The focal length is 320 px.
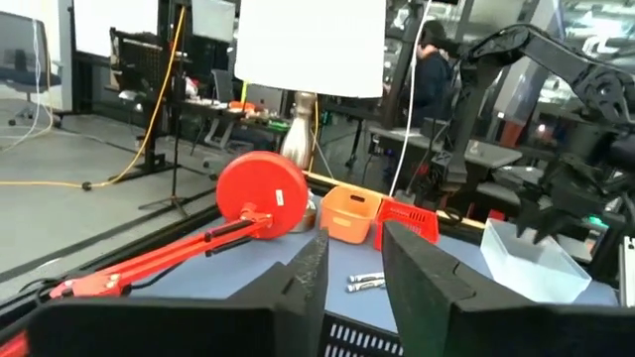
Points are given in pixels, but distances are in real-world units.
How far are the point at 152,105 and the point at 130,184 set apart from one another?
2.199ft

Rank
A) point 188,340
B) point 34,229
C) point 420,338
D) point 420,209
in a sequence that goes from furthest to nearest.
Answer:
1. point 34,229
2. point 420,209
3. point 420,338
4. point 188,340

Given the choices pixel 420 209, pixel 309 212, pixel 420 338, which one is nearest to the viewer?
pixel 420 338

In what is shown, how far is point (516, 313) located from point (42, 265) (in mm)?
2036

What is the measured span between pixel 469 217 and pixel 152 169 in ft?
8.650

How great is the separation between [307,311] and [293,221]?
18.44 inches

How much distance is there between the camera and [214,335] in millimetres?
36

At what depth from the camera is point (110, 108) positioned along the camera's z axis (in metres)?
3.754

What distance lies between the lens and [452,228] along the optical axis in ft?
2.412

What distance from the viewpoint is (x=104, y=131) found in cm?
358.6

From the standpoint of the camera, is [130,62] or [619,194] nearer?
[619,194]

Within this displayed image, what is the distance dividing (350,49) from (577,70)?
35.5cm

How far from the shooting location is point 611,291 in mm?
621

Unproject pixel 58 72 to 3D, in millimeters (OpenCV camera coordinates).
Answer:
(-2848, -1187, 3450)

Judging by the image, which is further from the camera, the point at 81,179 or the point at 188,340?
the point at 81,179

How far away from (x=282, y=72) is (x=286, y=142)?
15.9 cm

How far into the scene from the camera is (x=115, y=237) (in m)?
1.838

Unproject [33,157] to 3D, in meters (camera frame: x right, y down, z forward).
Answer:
(-2.364, -0.205, 2.617)

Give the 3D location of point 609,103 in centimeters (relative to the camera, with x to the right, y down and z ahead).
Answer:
(40.3, -10.9, 44.2)

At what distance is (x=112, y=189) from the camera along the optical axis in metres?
2.369

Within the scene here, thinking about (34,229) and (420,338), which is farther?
(34,229)

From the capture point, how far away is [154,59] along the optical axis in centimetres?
203.9

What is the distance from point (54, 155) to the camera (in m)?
2.740
